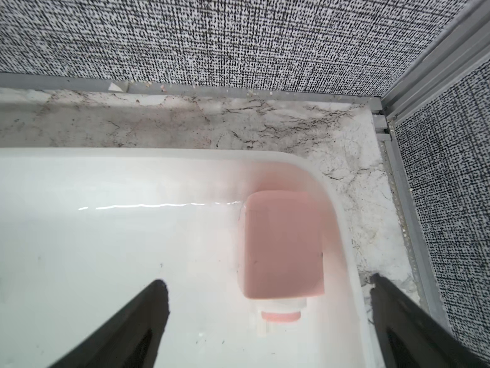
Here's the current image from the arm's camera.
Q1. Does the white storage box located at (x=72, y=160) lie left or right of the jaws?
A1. Left.

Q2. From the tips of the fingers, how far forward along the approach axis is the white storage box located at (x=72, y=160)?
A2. About 60 mm.

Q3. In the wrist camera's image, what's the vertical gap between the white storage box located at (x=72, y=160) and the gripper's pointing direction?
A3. Up by 35 mm.

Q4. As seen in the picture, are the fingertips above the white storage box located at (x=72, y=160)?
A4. No.

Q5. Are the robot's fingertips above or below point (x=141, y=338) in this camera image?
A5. Above.

